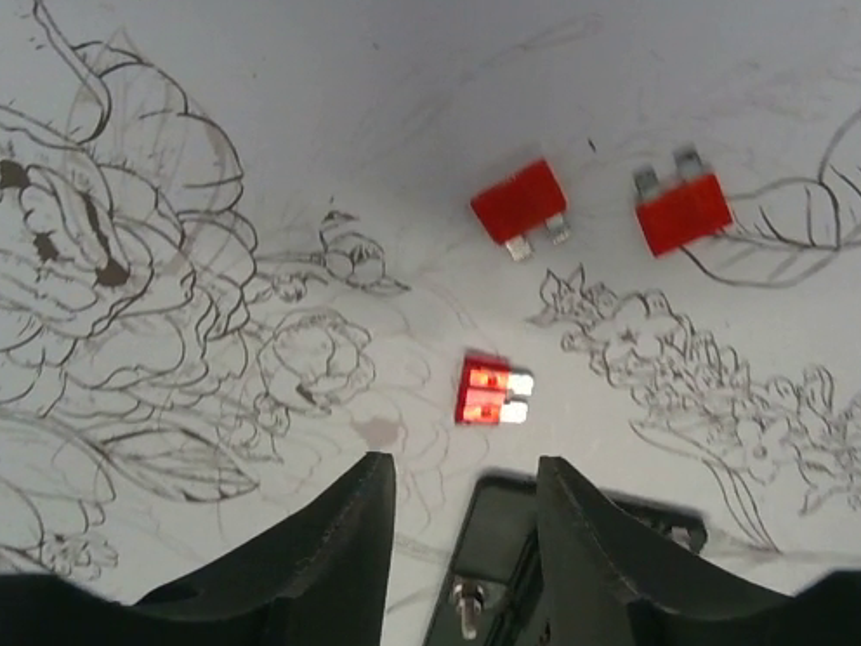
### Is the loose red fuse's width under 0.9 cm? (yes/no)
no

### Where along the depth axis is the loose red fuse, counting from the camera, in centimetres?
18 cm

